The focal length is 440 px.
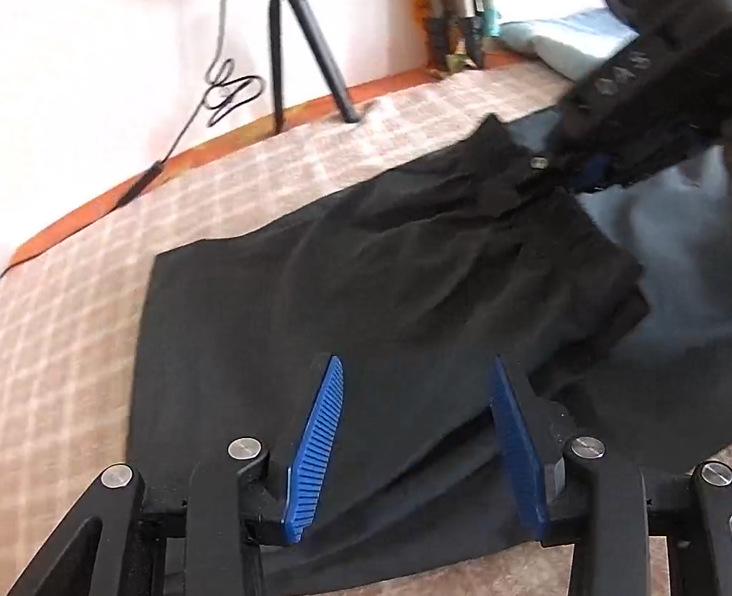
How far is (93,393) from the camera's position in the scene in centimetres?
25.4

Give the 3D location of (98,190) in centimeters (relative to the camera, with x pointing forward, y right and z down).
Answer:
(50.2, -36.4, -13.0)

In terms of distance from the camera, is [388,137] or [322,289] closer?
[322,289]

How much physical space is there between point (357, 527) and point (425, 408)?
0.055 m

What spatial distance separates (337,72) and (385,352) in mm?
321

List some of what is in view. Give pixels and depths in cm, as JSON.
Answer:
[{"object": "checked bedspread", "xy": [52, 334], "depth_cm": 31.2}, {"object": "black pants", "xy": [353, 289], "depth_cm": 22.5}]

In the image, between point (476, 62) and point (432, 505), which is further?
point (476, 62)

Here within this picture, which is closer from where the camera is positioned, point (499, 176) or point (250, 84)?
point (499, 176)

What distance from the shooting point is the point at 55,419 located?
0.247 metres

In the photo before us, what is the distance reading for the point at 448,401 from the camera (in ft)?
0.564

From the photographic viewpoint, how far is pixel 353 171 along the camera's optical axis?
13.85 inches

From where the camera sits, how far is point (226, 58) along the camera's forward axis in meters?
0.447

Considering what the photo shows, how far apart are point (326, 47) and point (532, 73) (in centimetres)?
23.7

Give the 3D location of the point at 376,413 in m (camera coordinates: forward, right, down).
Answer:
(0.180, 0.004, 0.048)

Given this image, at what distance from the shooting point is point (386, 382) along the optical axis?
0.616ft

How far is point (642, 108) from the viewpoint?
11.1cm

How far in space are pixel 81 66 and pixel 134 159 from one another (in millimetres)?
143

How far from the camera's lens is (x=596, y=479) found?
0.208 ft
